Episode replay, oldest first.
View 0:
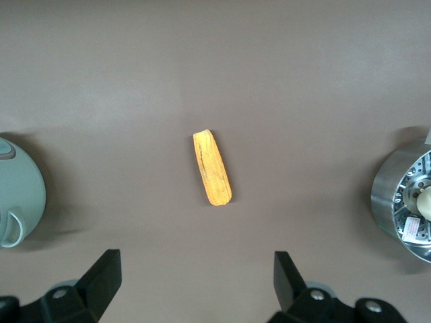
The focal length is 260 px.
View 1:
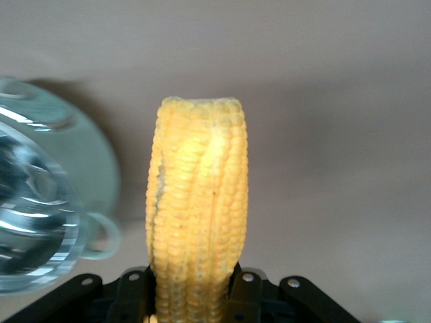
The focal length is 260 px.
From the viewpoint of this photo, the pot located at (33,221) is 34 centimeters away.
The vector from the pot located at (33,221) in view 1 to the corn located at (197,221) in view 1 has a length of 33 centimeters.
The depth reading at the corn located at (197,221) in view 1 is 11 centimeters.
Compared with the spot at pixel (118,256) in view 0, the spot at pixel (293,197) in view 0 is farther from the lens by 40 centimeters.
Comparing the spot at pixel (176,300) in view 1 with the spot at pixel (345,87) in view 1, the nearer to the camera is the spot at pixel (176,300) in view 1.
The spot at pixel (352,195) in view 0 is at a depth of 55 centimeters.
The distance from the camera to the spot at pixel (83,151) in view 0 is 56 centimeters.
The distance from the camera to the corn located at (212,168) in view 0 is 51 centimeters.
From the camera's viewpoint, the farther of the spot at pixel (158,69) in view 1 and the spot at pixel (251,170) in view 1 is the spot at pixel (251,170) in view 1.
